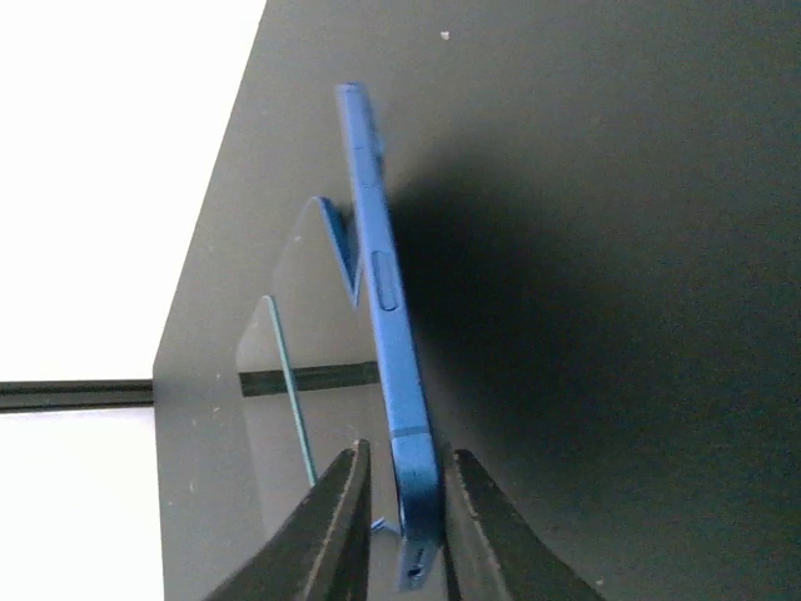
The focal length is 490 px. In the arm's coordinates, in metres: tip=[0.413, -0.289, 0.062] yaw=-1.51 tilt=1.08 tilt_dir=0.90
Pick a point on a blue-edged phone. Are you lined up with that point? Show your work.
Blue-edged phone: at (421, 535)
Where the gripper would land, going straight down: (562, 456)
Error right in the image ~ 0.006 m, after correcting for the viewing angle (in raw pixels, the point is left of the landing spot)
Error up in the image ~ -0.009 m
Image right, in the arm's axes = (cos(yaw), sin(yaw)) = (cos(-1.51), sin(-1.51)) = (0.061, -0.998)
Image up, in the arm's axes = (-sin(yaw), cos(yaw)) = (0.998, 0.061)
Move = error right * image right + error up * image up = 0.006 * (0.061, -0.998) + (-0.009) * (0.998, 0.061) = (-0.009, -0.007) m
New position = tip + move = (0.413, -0.289) + (-0.009, -0.007) = (0.404, -0.296) m
Length of the move = sqrt((-0.009)**2 + (-0.007)**2) = 0.011 m
Lined up (within 0.02 m)? 0.011 < 0.02, so yes
